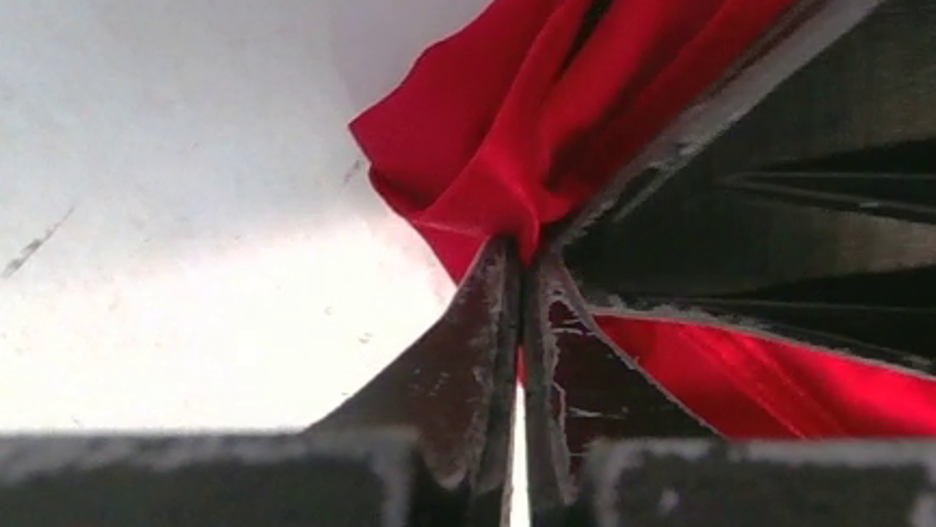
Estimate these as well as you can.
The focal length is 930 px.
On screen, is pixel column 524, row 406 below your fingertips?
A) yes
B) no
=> A
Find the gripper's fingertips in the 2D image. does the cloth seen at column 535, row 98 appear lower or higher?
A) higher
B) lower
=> A
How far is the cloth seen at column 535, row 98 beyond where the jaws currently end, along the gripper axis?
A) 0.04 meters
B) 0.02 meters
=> B
